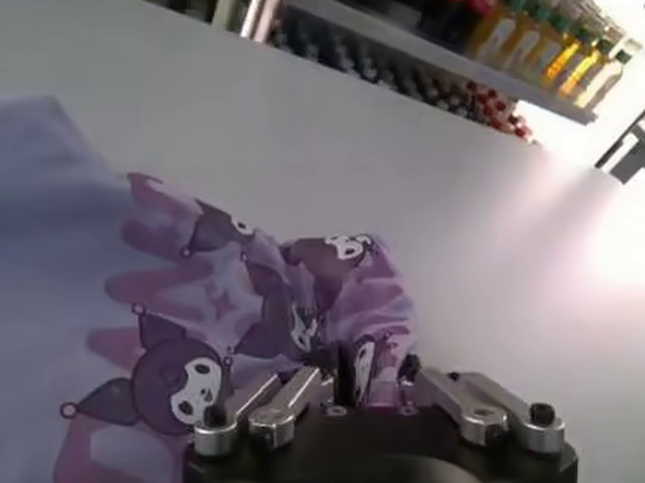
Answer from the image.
The real-world distance between the spot at (496, 109) and the spot at (162, 111) is approximately 118.2 centimetres.
The distance between the lens and the spot at (373, 220) is 35.8 centimetres.
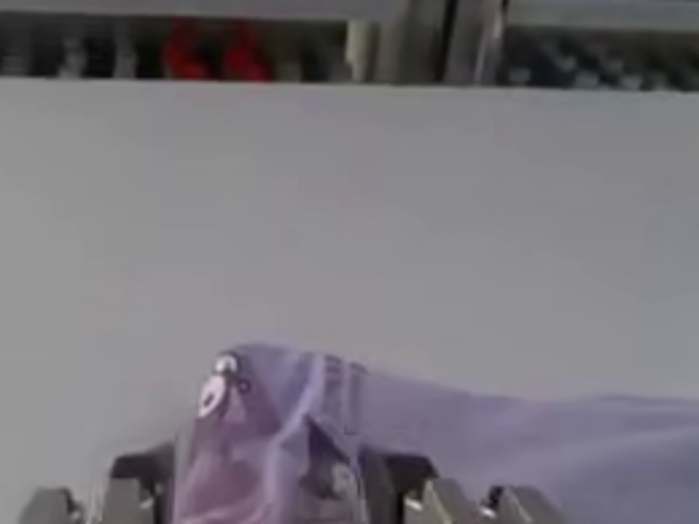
The real-world distance between the spot at (364, 173) and the spot at (49, 106) is approximately 18.6 centimetres.
The distance between the lens and the spot at (49, 106) is 49.4 centimetres.
